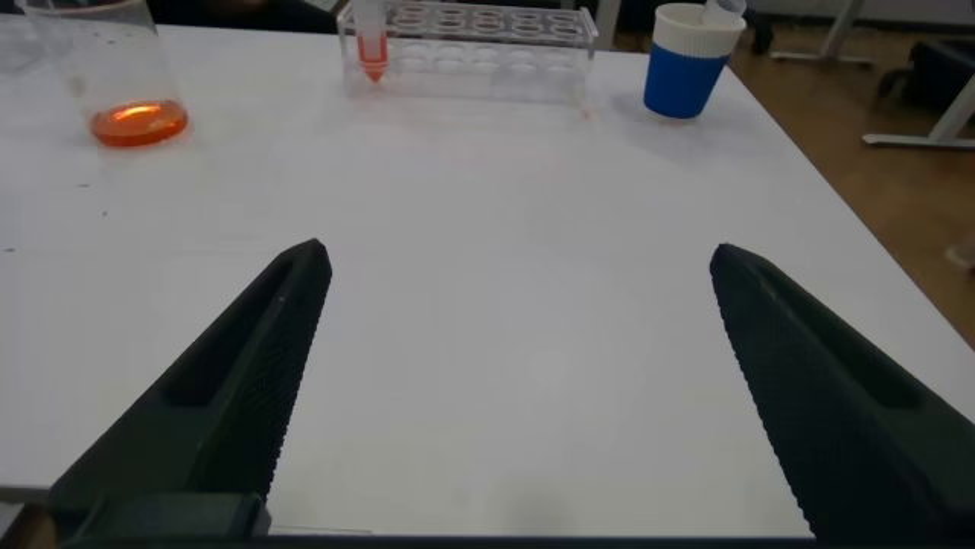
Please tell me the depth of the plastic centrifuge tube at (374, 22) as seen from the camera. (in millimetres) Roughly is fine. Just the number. 453
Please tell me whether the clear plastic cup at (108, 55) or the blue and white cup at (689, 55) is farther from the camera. blue and white cup
